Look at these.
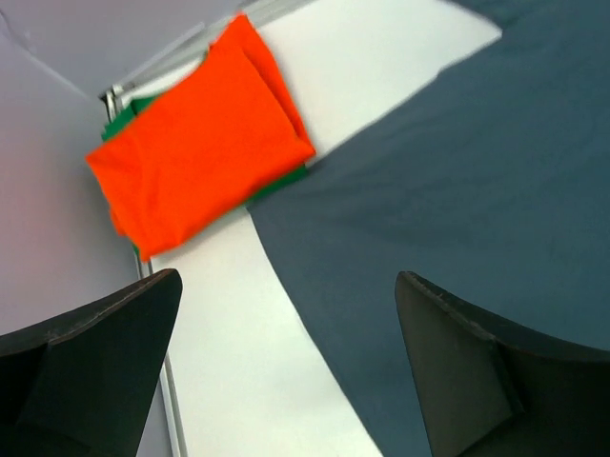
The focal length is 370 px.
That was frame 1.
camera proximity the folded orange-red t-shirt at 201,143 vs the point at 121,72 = the folded orange-red t-shirt at 201,143
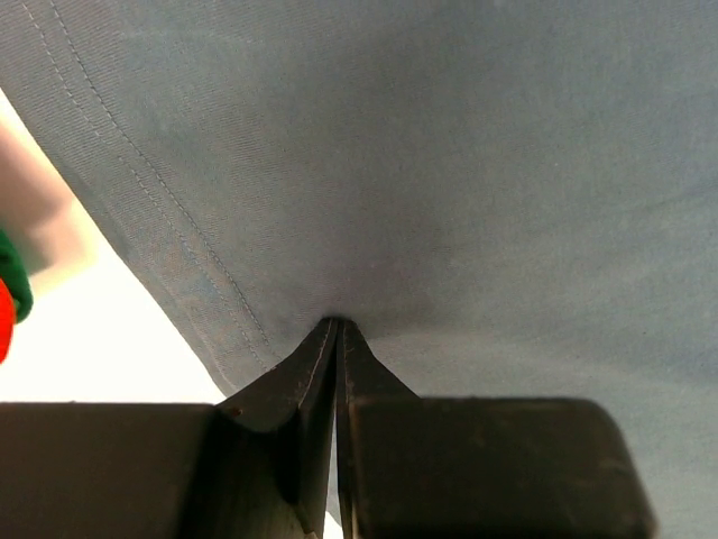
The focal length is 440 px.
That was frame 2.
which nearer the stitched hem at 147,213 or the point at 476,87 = the point at 476,87
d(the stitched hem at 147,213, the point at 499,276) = 10.7 cm
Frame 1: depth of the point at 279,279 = 44.3 cm
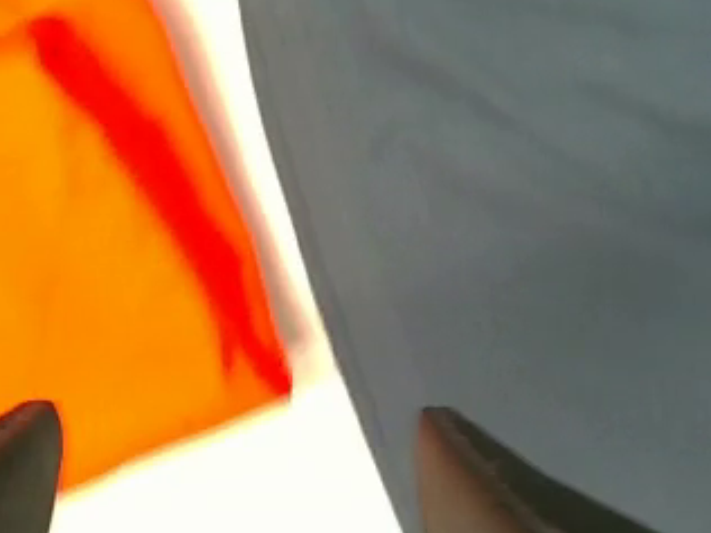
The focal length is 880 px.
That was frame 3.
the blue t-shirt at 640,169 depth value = 32.6 cm
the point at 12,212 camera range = 31.8 cm
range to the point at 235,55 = 36.7 cm
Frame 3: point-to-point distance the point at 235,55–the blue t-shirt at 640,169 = 16.5 cm
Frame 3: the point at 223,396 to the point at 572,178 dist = 15.0 cm
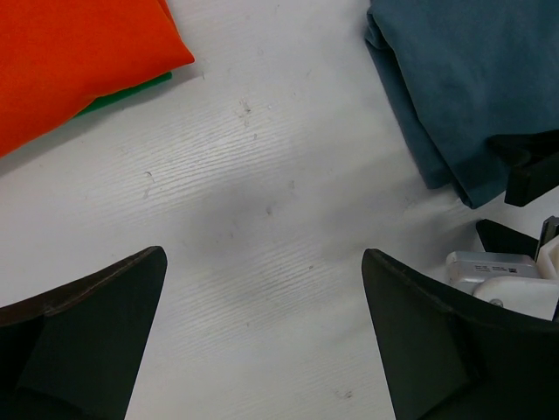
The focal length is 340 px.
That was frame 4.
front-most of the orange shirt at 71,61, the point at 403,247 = the orange shirt at 71,61
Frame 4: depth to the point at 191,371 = 29.8 cm
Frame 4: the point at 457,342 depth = 7.4 cm
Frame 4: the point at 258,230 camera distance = 29.4 cm
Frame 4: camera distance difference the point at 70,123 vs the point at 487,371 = 20.1 cm
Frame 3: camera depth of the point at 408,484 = 35.7 cm
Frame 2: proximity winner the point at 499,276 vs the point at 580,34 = the point at 580,34
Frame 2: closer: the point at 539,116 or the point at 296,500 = the point at 296,500
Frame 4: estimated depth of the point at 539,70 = 28.0 cm
